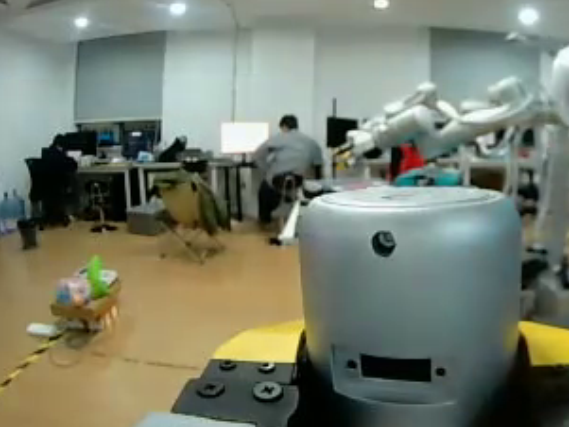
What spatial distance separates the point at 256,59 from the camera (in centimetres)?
466.0

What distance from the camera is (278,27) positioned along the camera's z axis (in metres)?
4.549

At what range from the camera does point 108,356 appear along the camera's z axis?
1.939 m

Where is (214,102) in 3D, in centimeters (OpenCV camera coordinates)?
(-92.1, -131.5, 484.2)

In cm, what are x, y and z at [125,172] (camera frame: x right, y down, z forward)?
(-204.6, -42.3, 479.6)

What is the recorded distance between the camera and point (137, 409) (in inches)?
60.32

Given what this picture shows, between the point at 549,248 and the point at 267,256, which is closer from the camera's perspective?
the point at 549,248

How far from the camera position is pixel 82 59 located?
5.050 meters

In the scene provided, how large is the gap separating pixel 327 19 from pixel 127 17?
2589mm

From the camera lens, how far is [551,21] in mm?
3608

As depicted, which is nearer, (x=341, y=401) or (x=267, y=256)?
(x=341, y=401)

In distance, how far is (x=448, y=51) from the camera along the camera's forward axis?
4194mm

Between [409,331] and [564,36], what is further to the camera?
[564,36]

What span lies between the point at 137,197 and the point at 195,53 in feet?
6.304

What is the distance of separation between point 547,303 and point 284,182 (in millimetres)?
2630

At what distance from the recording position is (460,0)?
3.506 metres

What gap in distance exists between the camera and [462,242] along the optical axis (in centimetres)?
6.7

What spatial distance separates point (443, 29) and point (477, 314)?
16.389 ft

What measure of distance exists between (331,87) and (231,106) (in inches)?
49.62

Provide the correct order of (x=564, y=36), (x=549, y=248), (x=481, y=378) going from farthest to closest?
(x=564, y=36) → (x=549, y=248) → (x=481, y=378)

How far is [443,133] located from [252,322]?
158.8 centimetres

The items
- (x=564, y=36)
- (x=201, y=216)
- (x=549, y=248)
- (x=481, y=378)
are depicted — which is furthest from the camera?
(x=564, y=36)

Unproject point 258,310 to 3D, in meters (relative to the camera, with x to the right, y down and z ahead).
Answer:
(-0.193, 0.612, 2.514)
